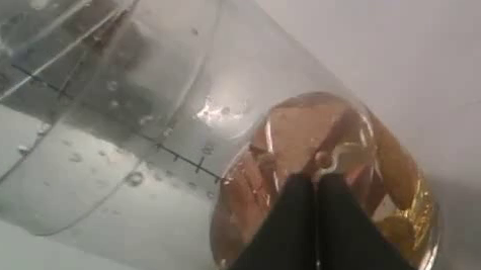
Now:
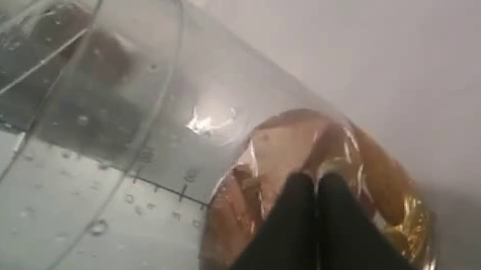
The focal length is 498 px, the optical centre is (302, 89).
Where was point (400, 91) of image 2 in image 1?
[411, 86]
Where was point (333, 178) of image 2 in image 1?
on the gripper
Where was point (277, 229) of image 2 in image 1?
on the gripper
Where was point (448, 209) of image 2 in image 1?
[453, 199]
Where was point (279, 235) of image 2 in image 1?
on the gripper
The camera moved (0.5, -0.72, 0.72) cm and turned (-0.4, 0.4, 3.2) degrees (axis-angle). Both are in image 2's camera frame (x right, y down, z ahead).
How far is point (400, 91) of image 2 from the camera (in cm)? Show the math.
Same point in image 1: (411, 86)
Lens distortion: small
Corrected for the turn = (411, 86) rotated by (0.4, -0.4, -3.2) degrees = (407, 77)
Shift in y = 77 - 91 = -14 px
Pixels from centre = 77 - 89 = -12 px
Depth = (focal length * move down - pixels from centre * move ahead) / shift = (498 * (-0.72) - (-12) * 0.72) / (-14) = (-358.56 - (-8.64)) / (-14) = -349.92 / (-14) = 25.0 cm
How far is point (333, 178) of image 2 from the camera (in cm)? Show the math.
Same point in image 1: it moves with the camera, so can't triangulate
Estimated depth ≈ 11.3 cm
